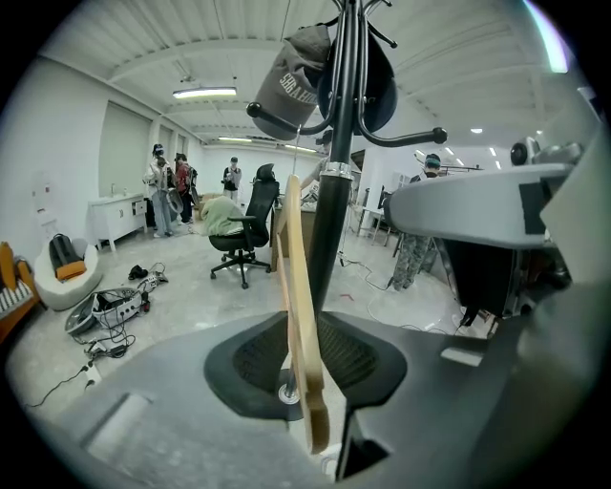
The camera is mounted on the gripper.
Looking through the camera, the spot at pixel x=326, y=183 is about 0.21 metres away.
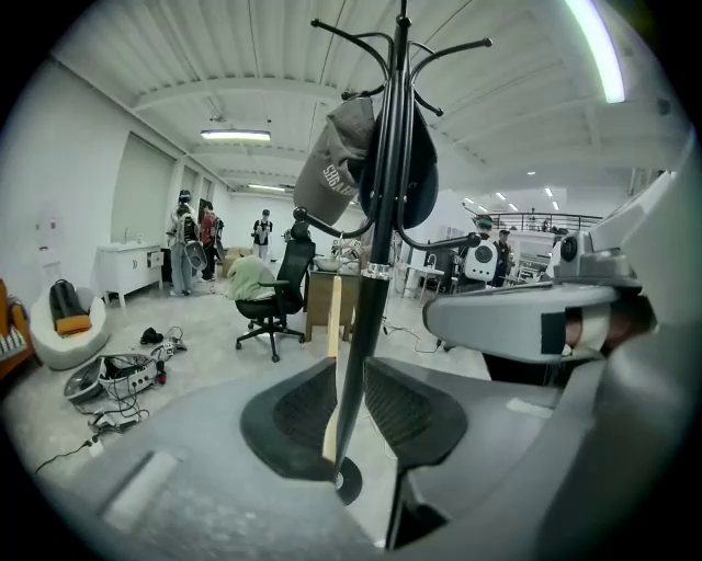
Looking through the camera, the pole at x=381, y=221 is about 0.26 metres away.
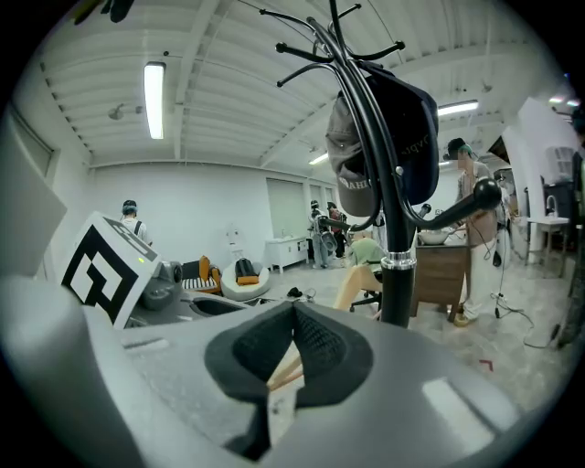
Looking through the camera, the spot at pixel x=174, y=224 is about 2.25 metres away.
